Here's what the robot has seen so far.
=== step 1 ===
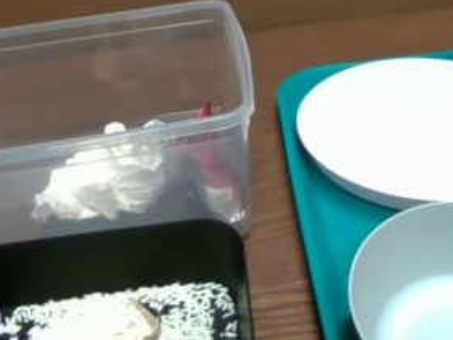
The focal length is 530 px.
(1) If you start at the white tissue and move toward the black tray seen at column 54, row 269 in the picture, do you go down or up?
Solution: Down
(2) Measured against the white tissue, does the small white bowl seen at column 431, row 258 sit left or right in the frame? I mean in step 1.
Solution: Right
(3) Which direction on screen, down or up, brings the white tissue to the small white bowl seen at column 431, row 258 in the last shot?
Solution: Down
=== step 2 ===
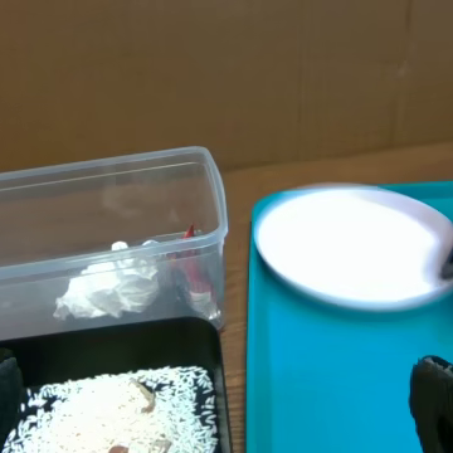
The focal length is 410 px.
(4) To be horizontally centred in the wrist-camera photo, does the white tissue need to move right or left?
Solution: Right
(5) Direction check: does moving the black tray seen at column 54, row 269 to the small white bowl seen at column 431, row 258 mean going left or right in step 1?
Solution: Right
